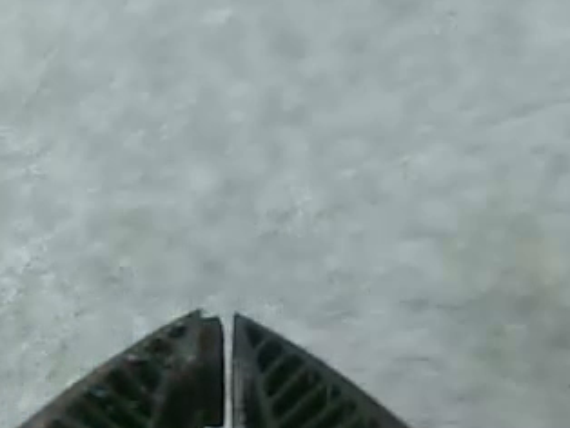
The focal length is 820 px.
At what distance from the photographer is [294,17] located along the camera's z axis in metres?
0.24

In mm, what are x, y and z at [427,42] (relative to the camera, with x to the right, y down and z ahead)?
(43, -51, 249)

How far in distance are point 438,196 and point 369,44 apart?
0.05 meters

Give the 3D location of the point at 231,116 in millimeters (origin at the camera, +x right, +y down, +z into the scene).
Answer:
(-16, -28, 240)

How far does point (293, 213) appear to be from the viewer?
24.0 centimetres

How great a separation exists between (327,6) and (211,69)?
40 millimetres

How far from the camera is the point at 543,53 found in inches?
9.94

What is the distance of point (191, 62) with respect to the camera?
240 mm

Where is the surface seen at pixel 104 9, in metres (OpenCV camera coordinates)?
(-0.052, -0.059, 0.238)

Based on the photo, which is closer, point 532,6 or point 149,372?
point 149,372

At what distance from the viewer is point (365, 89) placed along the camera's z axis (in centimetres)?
24.6

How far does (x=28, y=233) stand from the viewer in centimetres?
23.1

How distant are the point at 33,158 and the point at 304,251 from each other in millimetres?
82

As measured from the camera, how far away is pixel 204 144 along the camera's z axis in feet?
0.78

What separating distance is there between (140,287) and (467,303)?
0.10m

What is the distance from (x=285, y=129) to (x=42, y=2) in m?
0.08

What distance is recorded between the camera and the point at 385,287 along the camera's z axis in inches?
9.55

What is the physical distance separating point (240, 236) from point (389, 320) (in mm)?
50

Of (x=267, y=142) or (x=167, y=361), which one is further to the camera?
(x=267, y=142)

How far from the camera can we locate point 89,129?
0.23m
